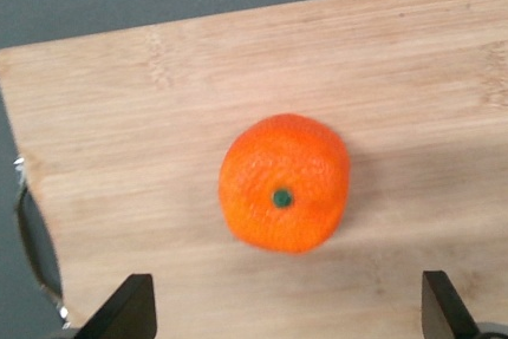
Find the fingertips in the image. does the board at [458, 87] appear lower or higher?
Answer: In the image, the board at [458, 87] appears higher than the fingertips.
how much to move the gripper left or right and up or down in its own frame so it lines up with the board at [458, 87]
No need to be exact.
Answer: You'd move 9 centimetres to the right and 8 centimetres up.
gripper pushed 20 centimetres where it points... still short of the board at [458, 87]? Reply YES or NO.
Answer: NO
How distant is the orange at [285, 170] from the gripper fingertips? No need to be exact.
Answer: approx 6 centimetres
